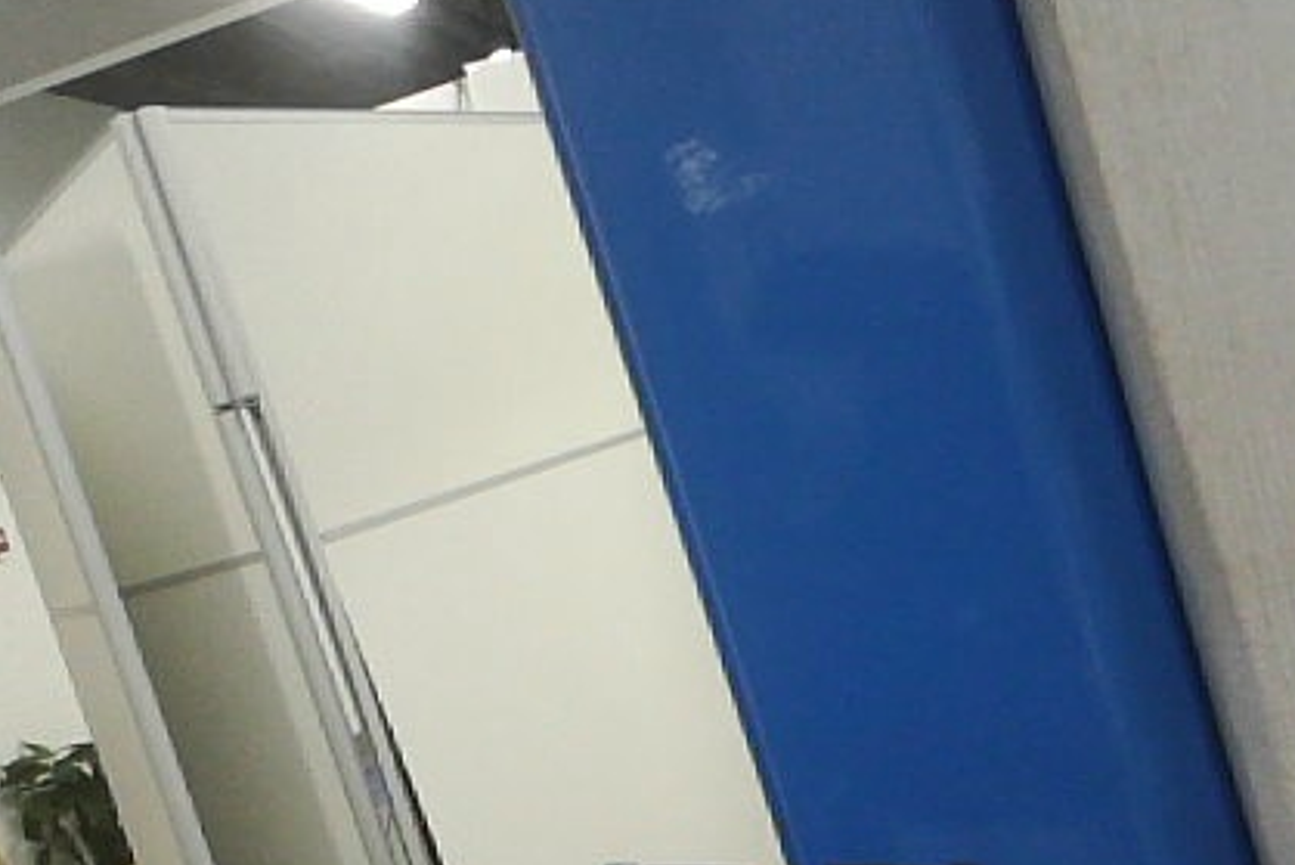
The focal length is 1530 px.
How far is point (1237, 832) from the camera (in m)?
0.238
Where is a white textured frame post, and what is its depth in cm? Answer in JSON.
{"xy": [1287, 503], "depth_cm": 17.3}
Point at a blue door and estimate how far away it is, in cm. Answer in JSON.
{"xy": [881, 466], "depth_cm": 16.9}
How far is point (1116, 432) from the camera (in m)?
0.178
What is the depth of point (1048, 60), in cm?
16.5
